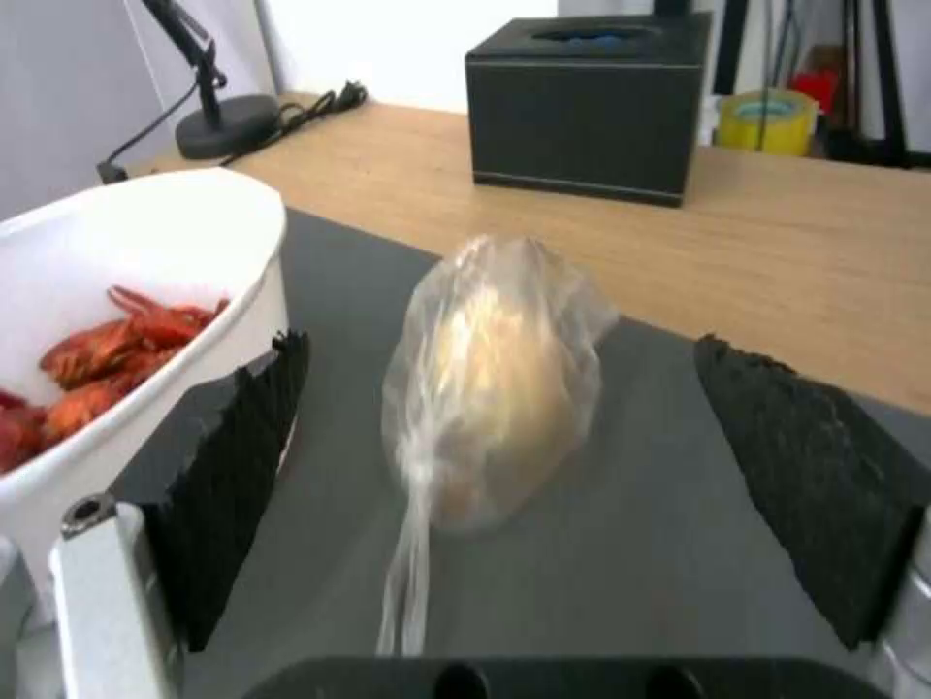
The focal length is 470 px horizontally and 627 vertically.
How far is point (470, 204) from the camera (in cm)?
44.8
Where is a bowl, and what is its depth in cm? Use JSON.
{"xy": [117, 291], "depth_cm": 33.7}
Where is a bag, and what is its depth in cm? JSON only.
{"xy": [495, 378], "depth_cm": 21.7}
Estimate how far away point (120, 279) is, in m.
0.340
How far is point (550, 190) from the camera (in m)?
0.444
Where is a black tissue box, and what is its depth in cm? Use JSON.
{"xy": [592, 93], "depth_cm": 40.8}
